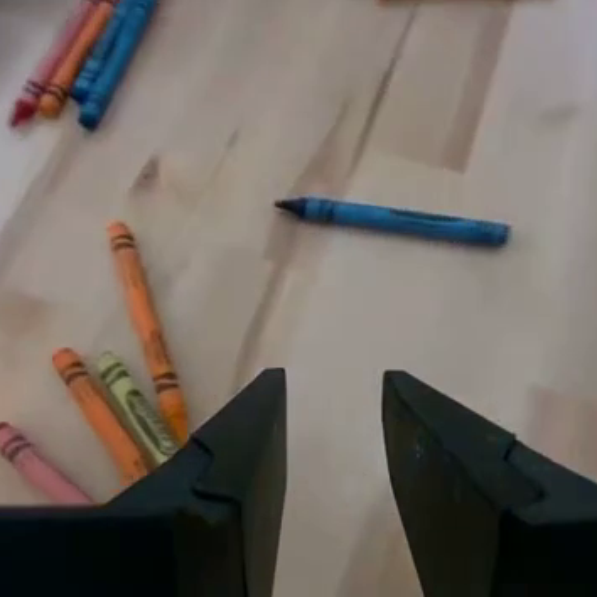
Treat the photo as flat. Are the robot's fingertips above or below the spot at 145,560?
above
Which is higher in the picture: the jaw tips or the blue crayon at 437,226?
the blue crayon at 437,226
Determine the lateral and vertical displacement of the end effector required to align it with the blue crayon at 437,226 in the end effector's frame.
4.8 centimetres right, 0.9 centimetres up
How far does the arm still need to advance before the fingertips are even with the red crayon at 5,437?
6.5 centimetres
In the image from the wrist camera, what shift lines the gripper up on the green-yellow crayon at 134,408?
6.3 centimetres left, 4.5 centimetres down
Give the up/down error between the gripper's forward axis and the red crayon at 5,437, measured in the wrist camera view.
5.5 centimetres down
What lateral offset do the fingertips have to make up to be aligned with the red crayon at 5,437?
10.8 centimetres left
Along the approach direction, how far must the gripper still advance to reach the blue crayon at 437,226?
11.2 centimetres
